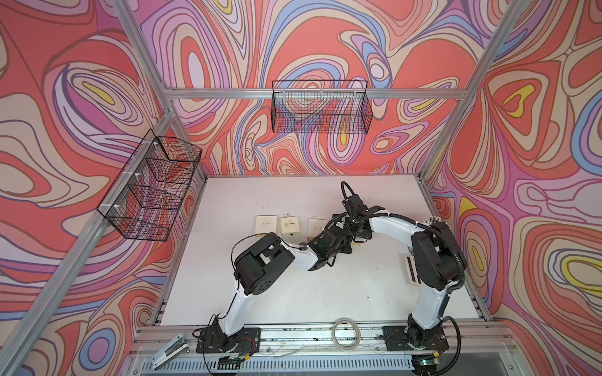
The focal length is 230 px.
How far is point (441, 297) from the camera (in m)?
0.56
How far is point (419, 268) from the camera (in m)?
0.54
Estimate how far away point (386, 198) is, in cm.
113.5
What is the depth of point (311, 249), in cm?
72.4
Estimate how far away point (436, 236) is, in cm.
55.9
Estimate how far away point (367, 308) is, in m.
0.82
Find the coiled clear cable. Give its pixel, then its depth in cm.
(359, 332), 74.1 cm
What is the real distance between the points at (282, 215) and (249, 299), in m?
0.52
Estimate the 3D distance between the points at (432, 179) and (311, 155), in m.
0.64
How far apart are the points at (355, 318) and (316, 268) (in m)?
0.24
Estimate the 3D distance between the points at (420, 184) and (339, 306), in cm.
78.4
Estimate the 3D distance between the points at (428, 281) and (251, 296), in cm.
40.9
